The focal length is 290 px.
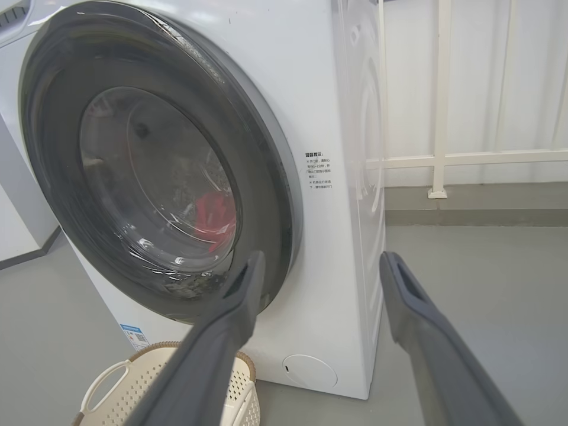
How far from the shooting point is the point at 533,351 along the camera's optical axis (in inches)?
20.40

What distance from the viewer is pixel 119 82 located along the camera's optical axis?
1.220 ft

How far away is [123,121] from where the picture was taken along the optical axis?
1.578ft

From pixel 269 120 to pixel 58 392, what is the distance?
2.746 ft

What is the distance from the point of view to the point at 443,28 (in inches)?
31.06

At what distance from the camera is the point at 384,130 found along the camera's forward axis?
1014 mm

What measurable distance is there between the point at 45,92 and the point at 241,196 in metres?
0.315

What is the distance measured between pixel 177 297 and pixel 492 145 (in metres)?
1.056

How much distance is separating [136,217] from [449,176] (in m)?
1.061

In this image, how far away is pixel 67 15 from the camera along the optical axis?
329 mm

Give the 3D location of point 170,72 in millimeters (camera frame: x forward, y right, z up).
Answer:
(315, -121, 150)

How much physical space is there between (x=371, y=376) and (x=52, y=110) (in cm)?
66.5

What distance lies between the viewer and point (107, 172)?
1.667ft

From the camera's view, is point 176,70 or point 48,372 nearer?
point 176,70

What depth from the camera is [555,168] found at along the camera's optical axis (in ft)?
3.045

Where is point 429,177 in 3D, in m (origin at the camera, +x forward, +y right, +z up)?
(1.050, 0.550, 0.134)

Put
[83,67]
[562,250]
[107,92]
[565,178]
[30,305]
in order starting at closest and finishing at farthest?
[83,67]
[107,92]
[562,250]
[565,178]
[30,305]

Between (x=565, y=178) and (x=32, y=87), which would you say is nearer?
(x=32, y=87)

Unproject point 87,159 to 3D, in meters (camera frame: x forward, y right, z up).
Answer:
(0.488, -0.318, 0.087)

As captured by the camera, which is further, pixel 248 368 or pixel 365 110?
pixel 248 368

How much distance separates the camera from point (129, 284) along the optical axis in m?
0.532

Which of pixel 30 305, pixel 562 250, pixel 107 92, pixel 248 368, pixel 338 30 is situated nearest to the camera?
pixel 338 30

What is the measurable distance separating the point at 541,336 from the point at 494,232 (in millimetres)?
420
